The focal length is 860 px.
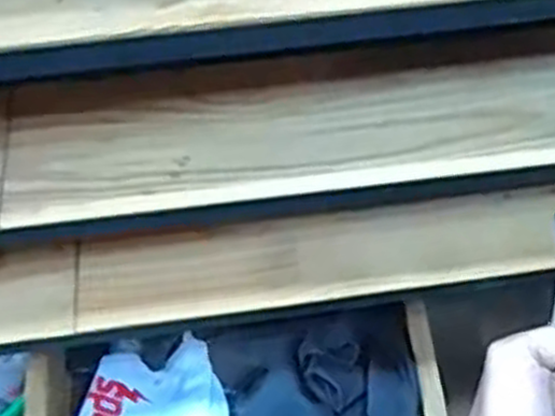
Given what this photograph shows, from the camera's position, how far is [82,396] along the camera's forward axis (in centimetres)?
144.5

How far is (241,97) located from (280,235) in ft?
0.65

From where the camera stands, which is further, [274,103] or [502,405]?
[274,103]

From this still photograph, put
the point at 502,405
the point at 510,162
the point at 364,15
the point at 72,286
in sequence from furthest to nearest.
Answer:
the point at 72,286, the point at 510,162, the point at 364,15, the point at 502,405

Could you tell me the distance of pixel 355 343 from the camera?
1.29m

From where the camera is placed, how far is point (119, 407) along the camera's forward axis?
142.2cm

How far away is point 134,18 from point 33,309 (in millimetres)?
524

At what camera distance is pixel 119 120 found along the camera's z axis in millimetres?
941

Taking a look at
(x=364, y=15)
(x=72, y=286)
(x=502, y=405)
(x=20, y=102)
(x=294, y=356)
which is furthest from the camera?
(x=294, y=356)

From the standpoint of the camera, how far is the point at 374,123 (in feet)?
2.95

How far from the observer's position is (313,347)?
4.204 feet

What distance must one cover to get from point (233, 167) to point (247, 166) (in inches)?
0.56

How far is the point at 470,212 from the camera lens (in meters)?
1.04

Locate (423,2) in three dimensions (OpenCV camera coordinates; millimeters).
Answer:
(114, -159, 674)

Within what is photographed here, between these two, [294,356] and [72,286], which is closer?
[72,286]

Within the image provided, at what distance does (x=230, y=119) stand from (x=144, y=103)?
93mm

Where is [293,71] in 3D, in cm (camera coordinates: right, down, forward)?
(2.0, -14.8, 96.7)

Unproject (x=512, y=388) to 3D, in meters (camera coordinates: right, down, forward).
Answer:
(0.111, 0.085, 0.391)

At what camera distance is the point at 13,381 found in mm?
1373

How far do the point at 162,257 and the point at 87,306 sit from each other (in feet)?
0.35

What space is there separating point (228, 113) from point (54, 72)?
265mm

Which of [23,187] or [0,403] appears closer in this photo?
[23,187]

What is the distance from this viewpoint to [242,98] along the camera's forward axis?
961 mm
